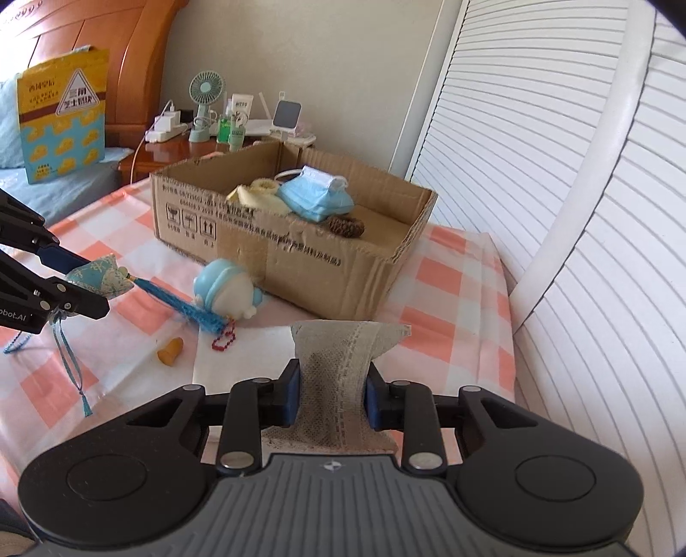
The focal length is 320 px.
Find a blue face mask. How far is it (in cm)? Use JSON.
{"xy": [315, 196], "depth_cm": 36.3}
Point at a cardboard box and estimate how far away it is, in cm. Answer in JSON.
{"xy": [337, 277], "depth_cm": 24.1}
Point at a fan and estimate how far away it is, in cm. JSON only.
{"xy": [206, 88], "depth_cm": 70.1}
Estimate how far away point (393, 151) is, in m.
1.019
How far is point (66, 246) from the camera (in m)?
0.274
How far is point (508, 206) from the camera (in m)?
0.482
